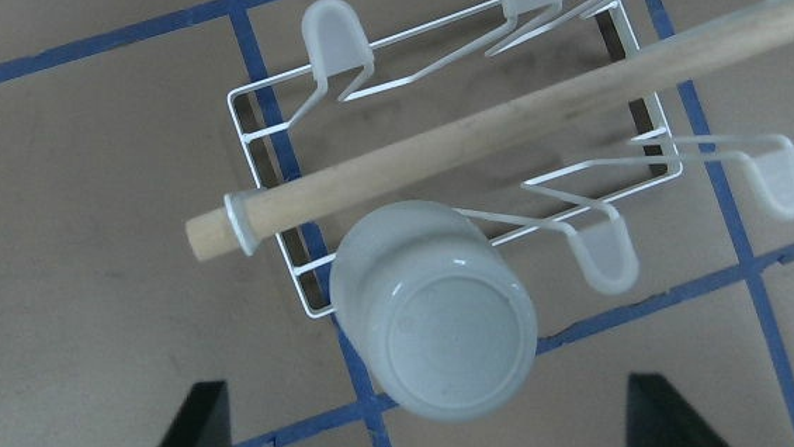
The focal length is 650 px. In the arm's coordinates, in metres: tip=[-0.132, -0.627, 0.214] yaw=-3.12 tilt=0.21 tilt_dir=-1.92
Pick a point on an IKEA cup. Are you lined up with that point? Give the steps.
IKEA cup: pixel (436, 309)
Going straight down, the gripper lands at: (402, 356)
Gap right in the picture ~ 0.011 m
Gap up in the picture ~ 0.014 m
Picture right, in the arm's axes = (cos(yaw), sin(yaw)) = (cos(-3.12), sin(-3.12)) = (-1.000, -0.022)
Picture up, in the arm's axes = (-sin(yaw), cos(yaw)) = (0.022, -1.000)
Move = gap right * picture right + gap up * picture up = 0.011 * (-1.000, -0.022) + 0.014 * (0.022, -1.000) = (-0.011, -0.014) m
New position = tip + move = (-0.132, -0.627) + (-0.011, -0.014) = (-0.143, -0.641) m
Distance to move = sqrt((-0.011)**2 + (-0.014)**2) = 0.018 m
Lined up (within 0.02 m)? 0.018 < 0.02, so yes
